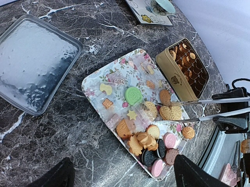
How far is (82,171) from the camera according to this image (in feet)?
0.707

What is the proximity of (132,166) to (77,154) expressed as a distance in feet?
0.404

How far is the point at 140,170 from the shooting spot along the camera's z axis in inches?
10.55

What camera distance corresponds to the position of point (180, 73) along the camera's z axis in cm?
34.5

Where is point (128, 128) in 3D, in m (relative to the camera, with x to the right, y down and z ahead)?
(0.015, 0.071, 0.267)

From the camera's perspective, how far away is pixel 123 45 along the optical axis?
0.346m

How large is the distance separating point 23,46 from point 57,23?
10.3 centimetres

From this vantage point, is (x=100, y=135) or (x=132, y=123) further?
(x=132, y=123)

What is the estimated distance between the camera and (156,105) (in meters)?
0.335

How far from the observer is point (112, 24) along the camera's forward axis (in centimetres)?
35.1

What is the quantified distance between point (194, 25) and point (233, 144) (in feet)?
2.617

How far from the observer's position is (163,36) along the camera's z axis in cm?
45.4

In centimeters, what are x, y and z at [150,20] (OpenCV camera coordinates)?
(10.3, -26.7, 42.9)

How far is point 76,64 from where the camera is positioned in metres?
0.269

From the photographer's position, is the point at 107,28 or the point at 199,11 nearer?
the point at 107,28

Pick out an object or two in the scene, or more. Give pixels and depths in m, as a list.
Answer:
- flowery tray [94, 82]: 0.273 m
- silvery lid [35, 63]: 0.225 m
- gold tin [183, 74]: 0.340 m
- cookies [142, 140]: 0.254 m

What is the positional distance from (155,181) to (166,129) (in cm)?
14.0

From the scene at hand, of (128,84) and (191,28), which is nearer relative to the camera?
(128,84)
